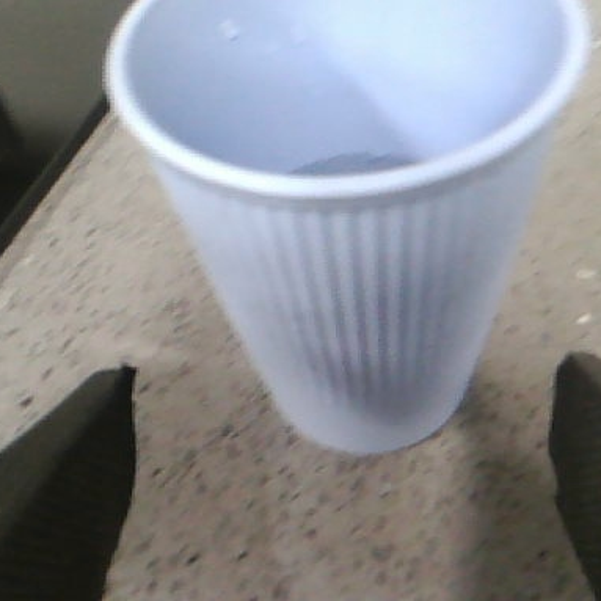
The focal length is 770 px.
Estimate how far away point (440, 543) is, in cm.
17.6
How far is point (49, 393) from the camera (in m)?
0.211
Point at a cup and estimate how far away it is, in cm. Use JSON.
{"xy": [342, 87], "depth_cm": 17.5}
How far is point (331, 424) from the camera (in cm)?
17.9
